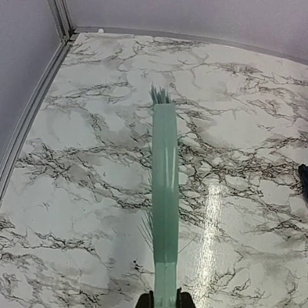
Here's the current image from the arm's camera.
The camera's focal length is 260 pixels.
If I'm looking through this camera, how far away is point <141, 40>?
around 56.7 centimetres

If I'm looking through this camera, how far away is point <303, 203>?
around 38.4 centimetres

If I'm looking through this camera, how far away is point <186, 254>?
around 35.7 centimetres

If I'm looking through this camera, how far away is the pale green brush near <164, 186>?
around 9.3 centimetres

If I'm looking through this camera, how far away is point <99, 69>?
around 52.7 centimetres

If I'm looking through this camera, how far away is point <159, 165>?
around 9.6 centimetres

